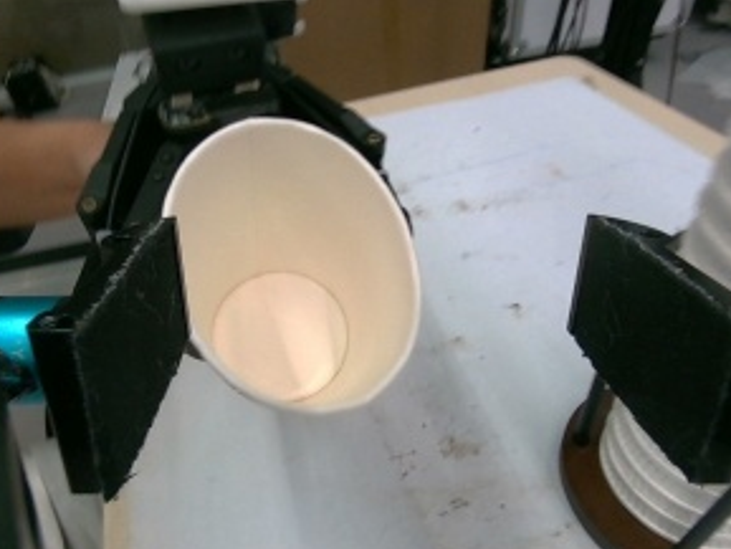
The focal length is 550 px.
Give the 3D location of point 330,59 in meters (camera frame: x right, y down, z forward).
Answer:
(-0.126, -0.752, 1.921)

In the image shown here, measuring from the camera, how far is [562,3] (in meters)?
1.232

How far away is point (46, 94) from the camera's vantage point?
7.296 ft

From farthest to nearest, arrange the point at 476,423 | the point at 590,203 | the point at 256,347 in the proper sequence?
the point at 590,203
the point at 476,423
the point at 256,347

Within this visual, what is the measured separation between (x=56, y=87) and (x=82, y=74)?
4.87 inches

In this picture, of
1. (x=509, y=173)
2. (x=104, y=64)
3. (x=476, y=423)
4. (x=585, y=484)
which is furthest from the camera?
(x=104, y=64)

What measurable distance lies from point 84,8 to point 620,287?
265.9cm

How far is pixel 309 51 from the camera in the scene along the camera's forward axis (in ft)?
6.219

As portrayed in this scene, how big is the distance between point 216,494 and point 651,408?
9.82 inches

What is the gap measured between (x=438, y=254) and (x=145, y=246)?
13.49 inches

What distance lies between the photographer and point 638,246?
0.089 metres

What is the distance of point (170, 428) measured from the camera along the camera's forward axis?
0.316 meters

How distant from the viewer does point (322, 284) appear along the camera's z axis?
7.21 inches

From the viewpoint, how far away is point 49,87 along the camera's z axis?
2218 mm

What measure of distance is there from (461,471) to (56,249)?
148.6cm

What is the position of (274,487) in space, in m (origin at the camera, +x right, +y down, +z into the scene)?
(-0.048, 0.112, 0.285)

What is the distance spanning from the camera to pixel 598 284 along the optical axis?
0.101 metres

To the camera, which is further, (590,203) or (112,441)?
(590,203)

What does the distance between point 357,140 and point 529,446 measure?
18.8 centimetres

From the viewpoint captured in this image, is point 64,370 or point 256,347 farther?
point 256,347

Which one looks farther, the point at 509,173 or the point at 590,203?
the point at 509,173

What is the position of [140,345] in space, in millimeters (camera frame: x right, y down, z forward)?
(-36, 11, 85)

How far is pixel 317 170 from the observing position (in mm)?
163
